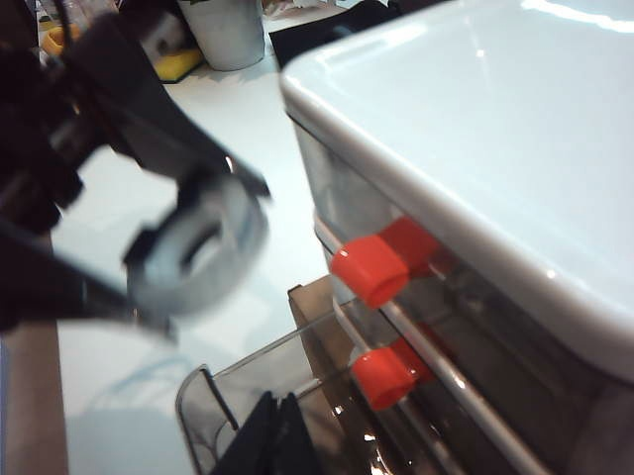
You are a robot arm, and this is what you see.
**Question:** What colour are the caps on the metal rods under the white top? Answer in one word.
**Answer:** Red

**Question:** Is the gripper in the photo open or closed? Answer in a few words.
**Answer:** It looks open.

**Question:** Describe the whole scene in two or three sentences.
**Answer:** A white, glossy-topped object with metal rods and red end caps stands on a pale surface, with a clear container below it. On the left, blurry dark parts are near a whitish ring-shaped object. A light-coloured container and something yellow are in the background.

**Question:** Please compare the spot at pixel (198, 247) and the surface at (40, 332) and say which is nearer to the camera.
**Answer:** It's the spot at pixel (198, 247).

